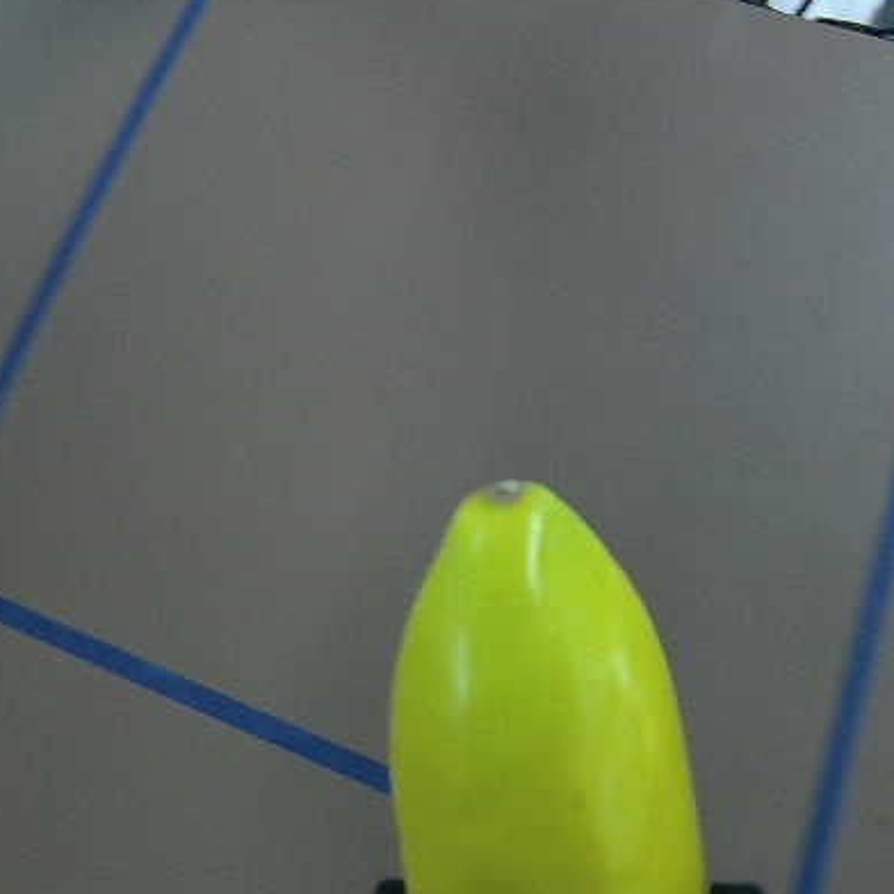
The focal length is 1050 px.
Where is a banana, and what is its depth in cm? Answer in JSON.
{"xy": [539, 762], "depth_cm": 11.7}
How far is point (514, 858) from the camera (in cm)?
11.6
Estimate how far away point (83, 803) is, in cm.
44.6
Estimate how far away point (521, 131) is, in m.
0.527
